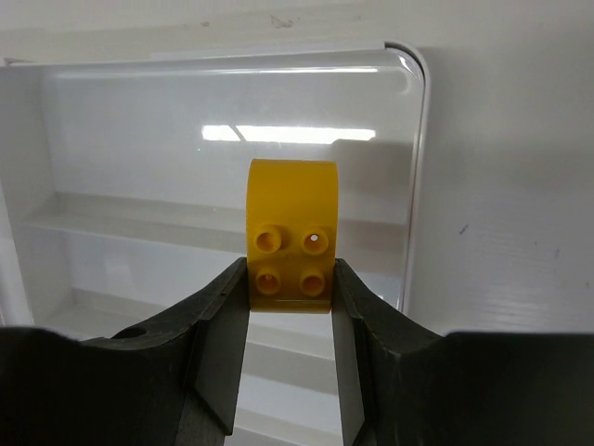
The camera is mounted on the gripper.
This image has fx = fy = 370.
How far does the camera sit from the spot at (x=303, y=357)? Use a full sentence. From the lens, the spot at (x=303, y=357) is about 247 mm away.
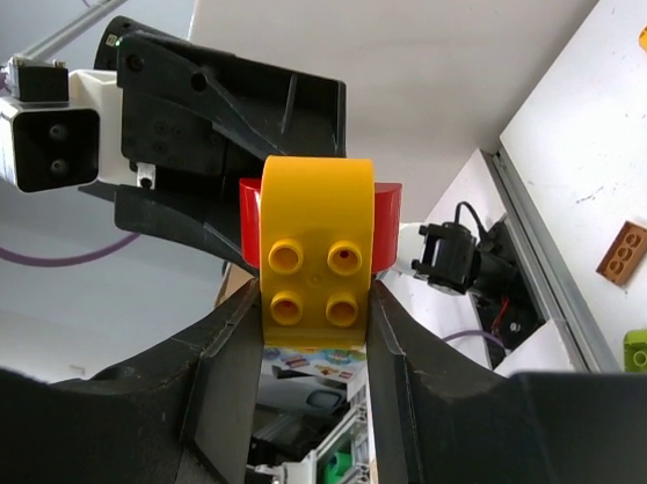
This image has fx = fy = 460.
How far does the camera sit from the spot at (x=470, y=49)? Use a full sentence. From the lens, the spot at (x=470, y=49) is about 710 mm away.
